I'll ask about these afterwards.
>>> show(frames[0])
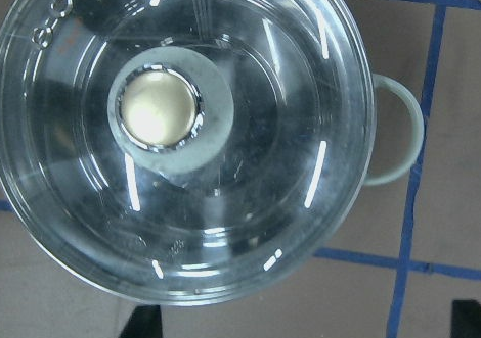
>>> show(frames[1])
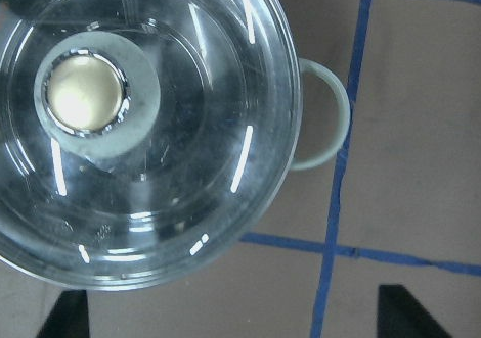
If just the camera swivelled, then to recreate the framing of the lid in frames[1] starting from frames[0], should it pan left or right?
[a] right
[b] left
[a] right
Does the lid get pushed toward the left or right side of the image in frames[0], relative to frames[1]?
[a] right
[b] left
[a] right
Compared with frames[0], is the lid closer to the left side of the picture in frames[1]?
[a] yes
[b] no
[a] yes
